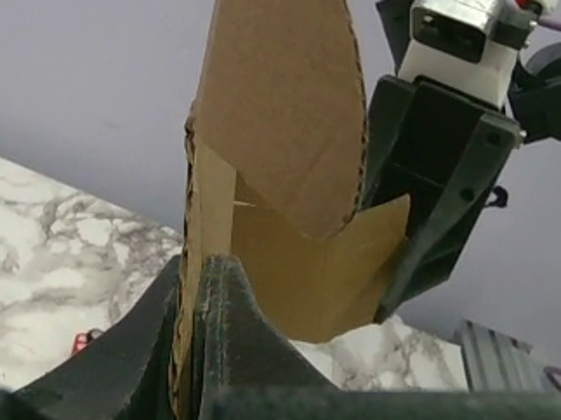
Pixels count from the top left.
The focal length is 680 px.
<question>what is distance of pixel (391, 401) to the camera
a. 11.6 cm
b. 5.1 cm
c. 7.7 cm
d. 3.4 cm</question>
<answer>d</answer>
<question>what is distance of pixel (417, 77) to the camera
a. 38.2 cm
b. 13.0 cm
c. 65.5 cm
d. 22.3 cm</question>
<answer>a</answer>
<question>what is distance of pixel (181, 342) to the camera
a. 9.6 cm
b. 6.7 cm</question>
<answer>a</answer>
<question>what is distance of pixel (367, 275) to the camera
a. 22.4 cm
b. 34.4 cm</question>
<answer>b</answer>
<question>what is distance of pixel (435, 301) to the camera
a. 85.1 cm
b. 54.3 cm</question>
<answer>a</answer>
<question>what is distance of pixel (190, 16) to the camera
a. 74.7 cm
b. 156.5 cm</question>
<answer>a</answer>
